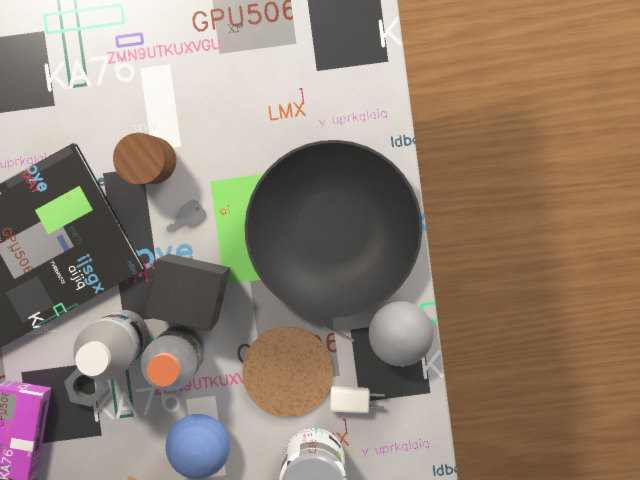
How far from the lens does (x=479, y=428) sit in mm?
1828

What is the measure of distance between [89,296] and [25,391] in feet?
0.383

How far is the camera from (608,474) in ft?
6.007

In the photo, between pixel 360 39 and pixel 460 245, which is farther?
pixel 460 245

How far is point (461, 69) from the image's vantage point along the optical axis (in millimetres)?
1797

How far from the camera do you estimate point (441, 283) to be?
71.48 inches

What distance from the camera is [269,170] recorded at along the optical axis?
1.117 meters

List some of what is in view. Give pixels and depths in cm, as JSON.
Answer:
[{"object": "box", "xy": [187, 291], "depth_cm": 108.1}, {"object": "nut", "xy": [80, 395], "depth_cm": 115.8}]

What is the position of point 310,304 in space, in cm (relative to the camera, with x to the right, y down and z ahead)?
(-1.0, 6.7, 113.4)

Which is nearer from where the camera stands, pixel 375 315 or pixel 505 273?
pixel 375 315

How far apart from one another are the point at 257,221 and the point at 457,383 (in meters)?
0.792

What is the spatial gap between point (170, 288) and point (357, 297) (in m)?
0.196

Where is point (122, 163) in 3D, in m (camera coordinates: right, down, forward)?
(-0.192, -0.074, 1.071)

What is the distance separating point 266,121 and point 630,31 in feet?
2.876

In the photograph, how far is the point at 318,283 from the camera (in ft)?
3.786

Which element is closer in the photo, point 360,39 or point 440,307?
point 360,39

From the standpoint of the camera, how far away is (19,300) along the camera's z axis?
1.149 metres

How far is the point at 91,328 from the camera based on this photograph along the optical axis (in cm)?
105.2
